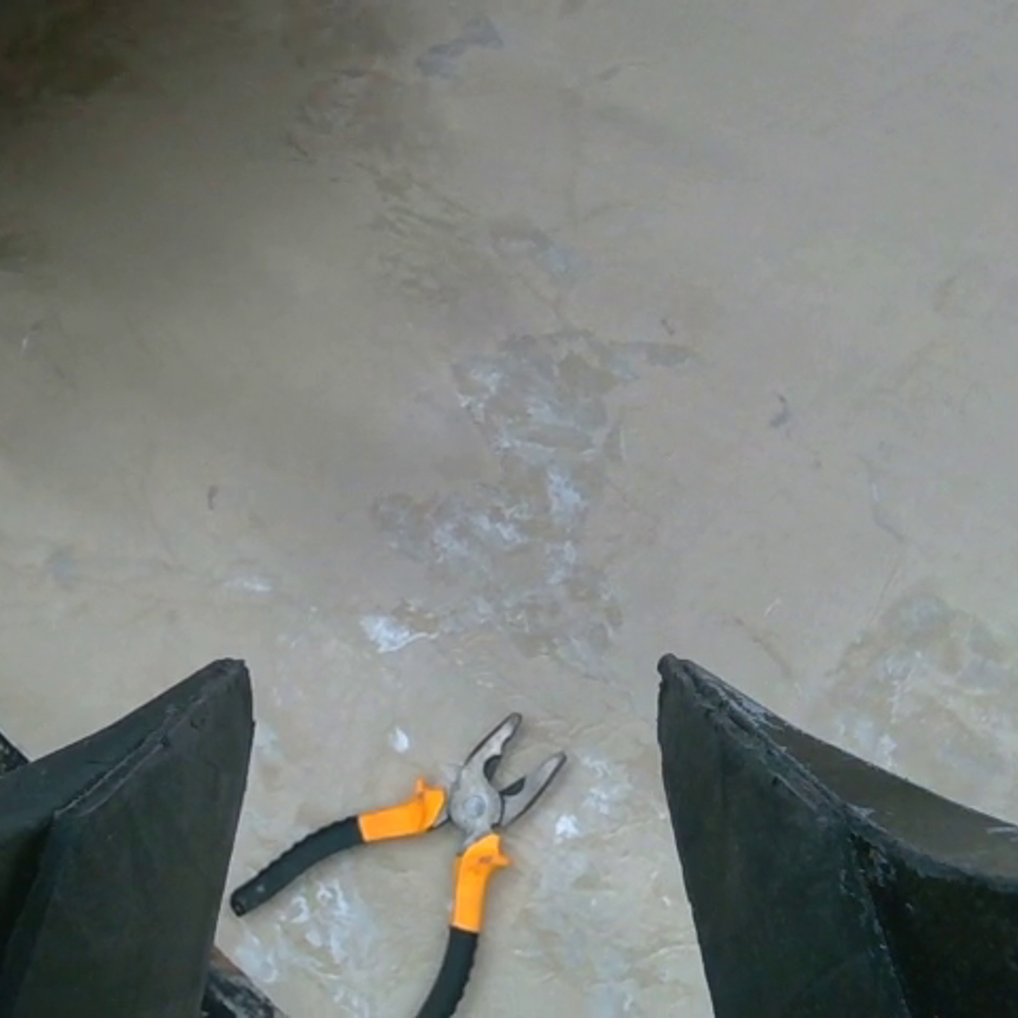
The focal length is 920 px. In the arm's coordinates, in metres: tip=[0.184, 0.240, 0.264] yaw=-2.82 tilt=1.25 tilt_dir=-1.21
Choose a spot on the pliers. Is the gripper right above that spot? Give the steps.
Pliers: pixel (476, 804)
Where the gripper would land: (530, 844)
Error right in the picture ~ -0.020 m
Error up in the picture ~ 0.014 m
Picture right, in the arm's axes = (cos(yaw), sin(yaw)) = (cos(-2.82), sin(-2.82)) = (-0.949, -0.316)
Picture up, in the arm's axes = (-sin(yaw), cos(yaw)) = (0.316, -0.949)
Move = error right * picture right + error up * picture up = -0.020 * (-0.949, -0.316) + 0.014 * (0.316, -0.949) = (0.023, -0.007) m
New position = tip + move = (0.184, 0.240) + (0.023, -0.007) = (0.207, 0.233) m
Distance to move = sqrt(0.023**2 + (-0.007)**2) = 0.024 m
Lined up (within 0.02 m)? 0.024 >= 0.02, so no
